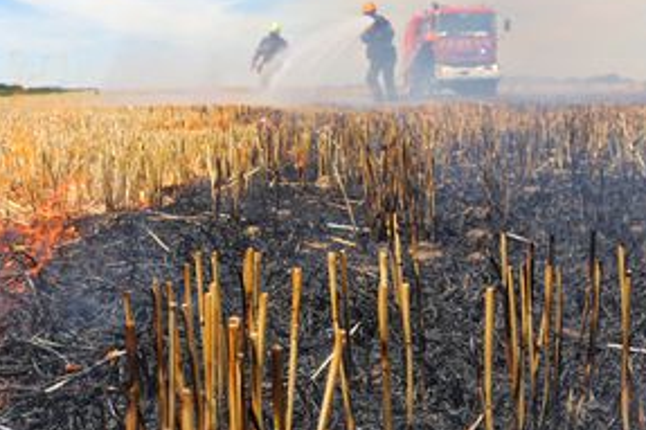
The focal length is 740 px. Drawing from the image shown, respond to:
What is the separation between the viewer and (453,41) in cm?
2630

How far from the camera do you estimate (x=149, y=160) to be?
21.4 ft

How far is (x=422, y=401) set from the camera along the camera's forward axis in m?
3.55

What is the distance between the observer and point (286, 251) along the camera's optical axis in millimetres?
5416

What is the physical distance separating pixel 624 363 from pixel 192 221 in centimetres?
344

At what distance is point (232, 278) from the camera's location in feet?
15.5

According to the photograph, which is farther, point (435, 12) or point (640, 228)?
point (435, 12)

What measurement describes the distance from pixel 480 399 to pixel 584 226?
3.36 metres

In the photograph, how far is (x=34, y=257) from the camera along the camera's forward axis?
15.2 ft

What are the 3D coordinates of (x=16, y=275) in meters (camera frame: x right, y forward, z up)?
(-1.79, 4.14, -0.36)

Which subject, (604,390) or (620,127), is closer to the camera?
(604,390)

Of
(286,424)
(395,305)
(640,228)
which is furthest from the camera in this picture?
(640,228)

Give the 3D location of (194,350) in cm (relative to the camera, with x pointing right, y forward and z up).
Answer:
(-40, 230, -42)

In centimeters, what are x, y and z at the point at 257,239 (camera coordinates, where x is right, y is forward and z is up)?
(-50, 556, -18)

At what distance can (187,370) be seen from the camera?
324 centimetres

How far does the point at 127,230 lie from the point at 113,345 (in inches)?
76.5

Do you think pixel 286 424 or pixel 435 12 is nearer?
pixel 286 424

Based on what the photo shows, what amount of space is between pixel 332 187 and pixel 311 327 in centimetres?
336

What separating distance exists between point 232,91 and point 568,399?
33583 millimetres

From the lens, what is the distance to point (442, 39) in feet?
86.2

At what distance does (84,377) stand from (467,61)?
24560mm

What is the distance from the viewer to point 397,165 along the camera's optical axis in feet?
19.1

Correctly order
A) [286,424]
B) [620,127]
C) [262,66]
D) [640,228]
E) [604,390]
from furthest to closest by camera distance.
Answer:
[262,66] → [620,127] → [640,228] → [604,390] → [286,424]
